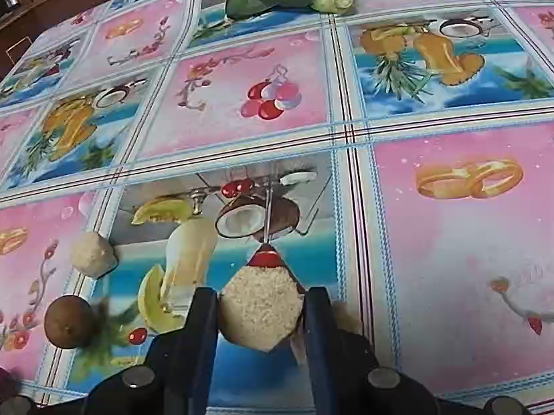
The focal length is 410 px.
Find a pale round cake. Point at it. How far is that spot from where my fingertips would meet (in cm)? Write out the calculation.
Where the fingertips would meet: pixel (260, 311), depth ≈ 12.9 cm
Pale round cake: pixel (263, 307), depth ≈ 11.7 cm
Ahead = object depth − fingertip depth = 11.7 − 12.9 = -1.2 cm
Right of the fingertips ≈ 0.1 cm
Down from the fingertips ≈ -0.5 cm
Distance = √(ahead² + right² + down²) = √((-1.2)² + 0.1² + (-0.5)²) = 1.3 cm
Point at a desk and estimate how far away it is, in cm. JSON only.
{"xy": [497, 238], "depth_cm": 15.1}
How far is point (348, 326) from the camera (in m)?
0.148
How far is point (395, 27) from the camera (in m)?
0.285
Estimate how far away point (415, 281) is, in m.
0.152
